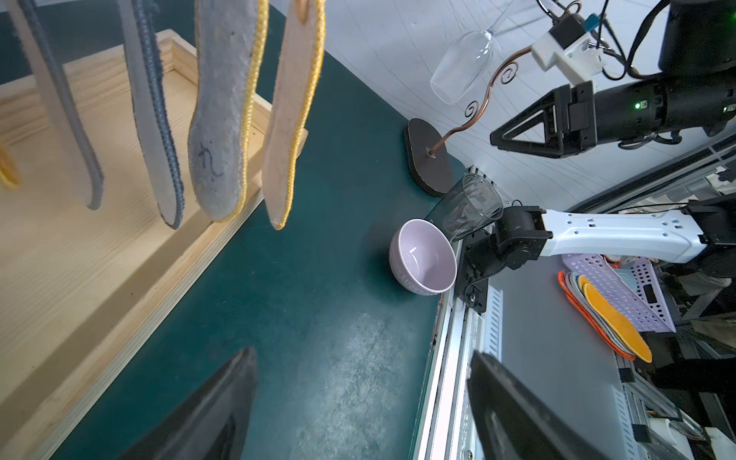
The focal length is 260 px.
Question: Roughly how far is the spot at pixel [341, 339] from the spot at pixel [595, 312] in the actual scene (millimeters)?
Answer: 642 millimeters

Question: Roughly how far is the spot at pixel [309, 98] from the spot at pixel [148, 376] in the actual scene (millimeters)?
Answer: 282 millimeters

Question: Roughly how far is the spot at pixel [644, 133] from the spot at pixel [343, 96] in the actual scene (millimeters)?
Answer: 498 millimeters

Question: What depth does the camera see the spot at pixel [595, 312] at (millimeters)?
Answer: 611 millimeters

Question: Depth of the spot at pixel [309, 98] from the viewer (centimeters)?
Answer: 12.8 centimeters

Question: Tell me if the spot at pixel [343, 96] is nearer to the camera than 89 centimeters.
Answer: yes

